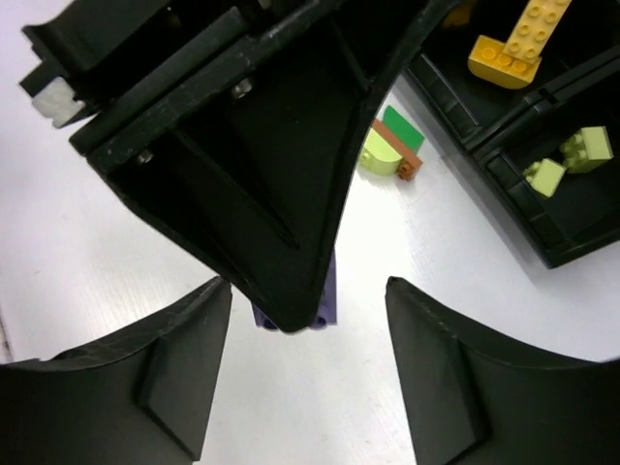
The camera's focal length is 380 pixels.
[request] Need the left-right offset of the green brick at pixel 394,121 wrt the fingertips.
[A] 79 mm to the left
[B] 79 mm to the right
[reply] B
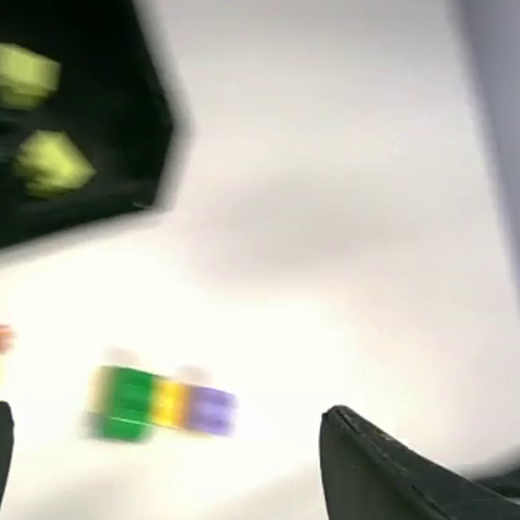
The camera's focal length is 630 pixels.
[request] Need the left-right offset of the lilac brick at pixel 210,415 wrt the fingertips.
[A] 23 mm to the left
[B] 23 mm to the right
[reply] B
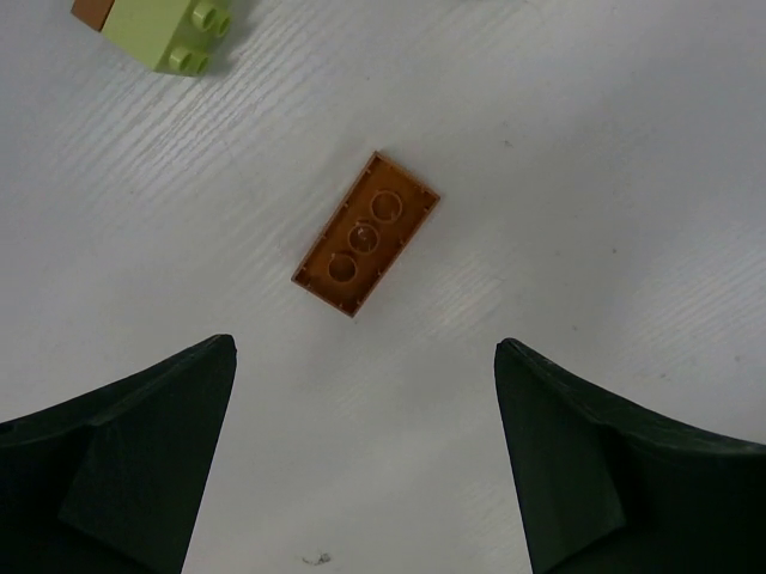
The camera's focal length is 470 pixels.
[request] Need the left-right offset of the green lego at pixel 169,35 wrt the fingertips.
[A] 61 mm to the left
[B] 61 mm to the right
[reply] A
